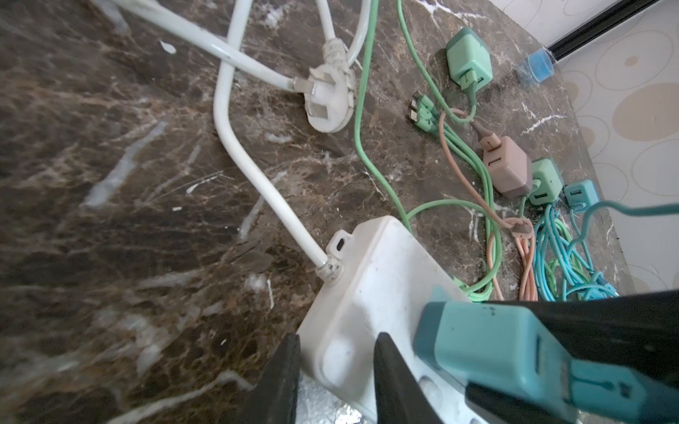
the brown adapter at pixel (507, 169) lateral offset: 16.6 cm to the right
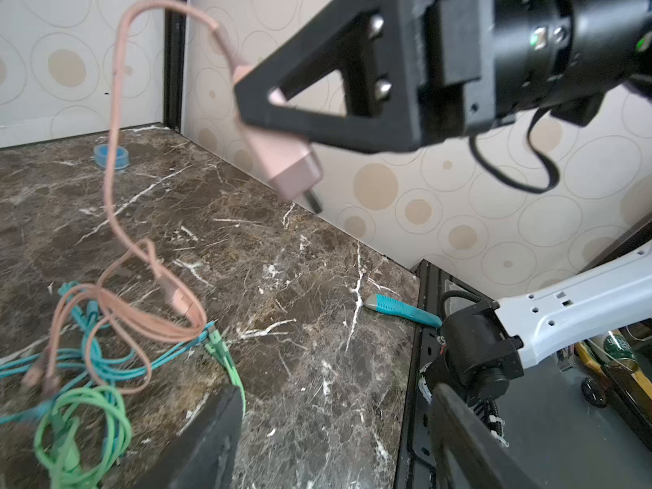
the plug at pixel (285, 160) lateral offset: 2.2 cm to the left
